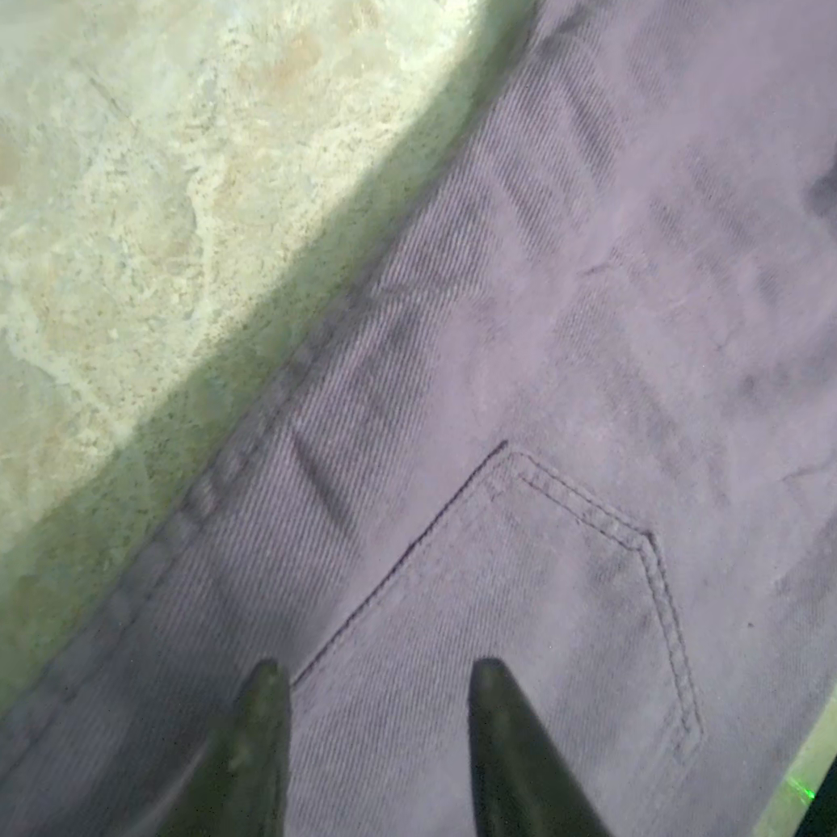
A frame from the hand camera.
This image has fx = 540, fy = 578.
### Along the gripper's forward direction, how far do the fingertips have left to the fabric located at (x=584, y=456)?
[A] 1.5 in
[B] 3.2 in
B

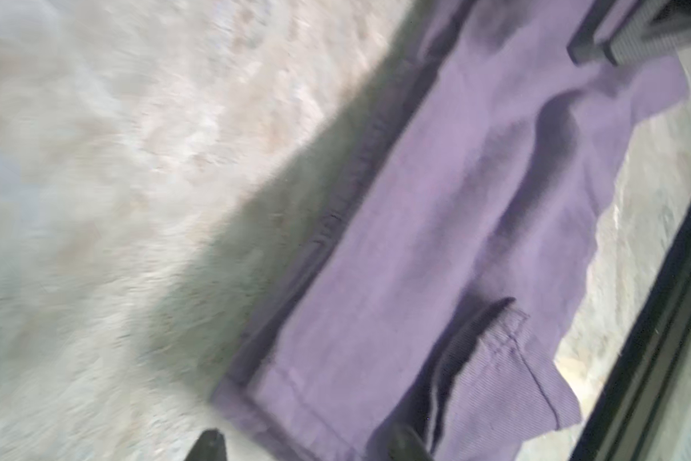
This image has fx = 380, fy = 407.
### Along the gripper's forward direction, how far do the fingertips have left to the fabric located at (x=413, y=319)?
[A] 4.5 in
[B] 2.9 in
A

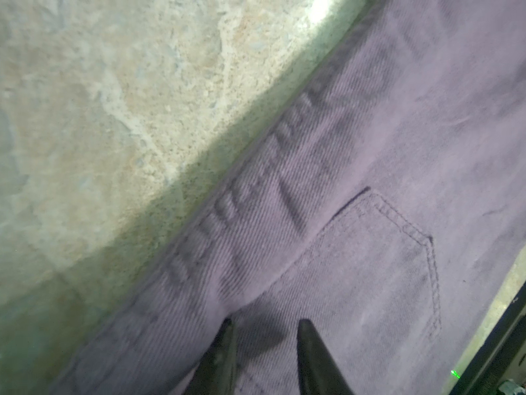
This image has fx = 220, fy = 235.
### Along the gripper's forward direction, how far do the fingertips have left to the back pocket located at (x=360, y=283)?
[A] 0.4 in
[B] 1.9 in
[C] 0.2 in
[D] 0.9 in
D

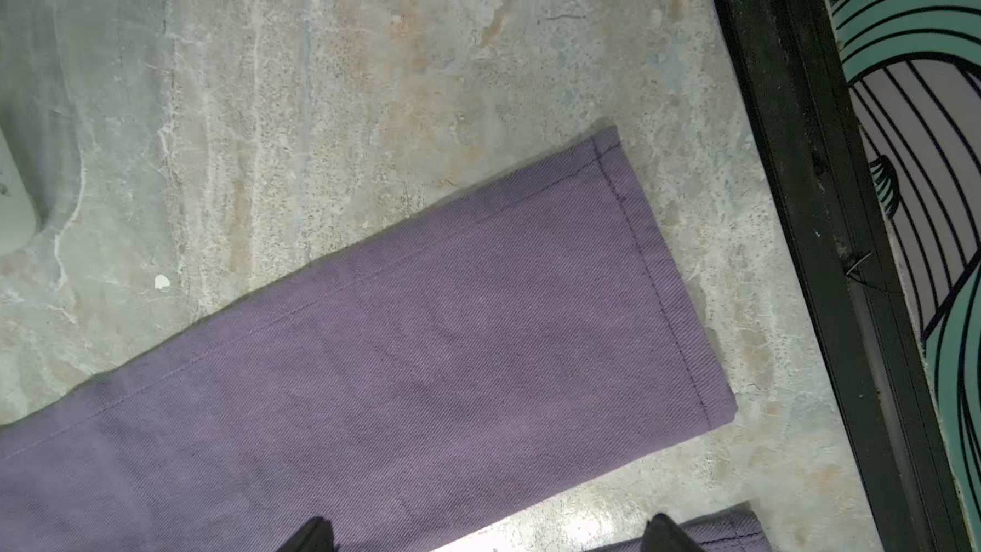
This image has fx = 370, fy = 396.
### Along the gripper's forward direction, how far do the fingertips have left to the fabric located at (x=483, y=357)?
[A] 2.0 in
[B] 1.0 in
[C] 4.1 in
C

